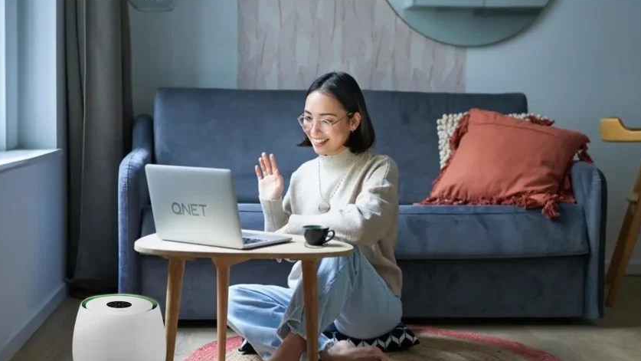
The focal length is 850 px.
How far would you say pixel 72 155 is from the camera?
3.42m

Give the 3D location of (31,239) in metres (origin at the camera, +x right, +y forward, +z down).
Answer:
(-0.96, 2.84, 0.20)

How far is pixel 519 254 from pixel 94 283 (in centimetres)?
164

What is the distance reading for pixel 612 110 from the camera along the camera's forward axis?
402 centimetres

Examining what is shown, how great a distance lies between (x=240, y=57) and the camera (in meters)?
3.81

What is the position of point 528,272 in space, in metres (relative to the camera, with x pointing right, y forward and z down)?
(0.73, 2.99, 0.32)

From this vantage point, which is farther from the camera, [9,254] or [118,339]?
[9,254]

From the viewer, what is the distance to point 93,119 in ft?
10.9

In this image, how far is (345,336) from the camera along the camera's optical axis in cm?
247

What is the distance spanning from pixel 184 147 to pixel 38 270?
769 mm

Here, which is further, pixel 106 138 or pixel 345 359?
pixel 106 138

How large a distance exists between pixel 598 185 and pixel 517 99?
0.77 m

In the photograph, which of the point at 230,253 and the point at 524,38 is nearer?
the point at 230,253

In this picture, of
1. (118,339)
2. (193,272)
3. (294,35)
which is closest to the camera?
(118,339)

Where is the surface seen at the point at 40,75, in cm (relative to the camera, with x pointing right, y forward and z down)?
(-105, 321, -39)

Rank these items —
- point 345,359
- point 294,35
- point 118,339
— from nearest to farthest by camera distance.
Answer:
1. point 118,339
2. point 345,359
3. point 294,35

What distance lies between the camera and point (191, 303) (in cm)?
290

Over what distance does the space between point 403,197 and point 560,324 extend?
2.57 ft

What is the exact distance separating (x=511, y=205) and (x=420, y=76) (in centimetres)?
105

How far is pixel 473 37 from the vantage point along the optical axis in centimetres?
389

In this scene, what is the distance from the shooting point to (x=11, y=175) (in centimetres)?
260

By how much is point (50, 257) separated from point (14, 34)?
2.72ft

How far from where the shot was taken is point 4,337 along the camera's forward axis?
250 centimetres
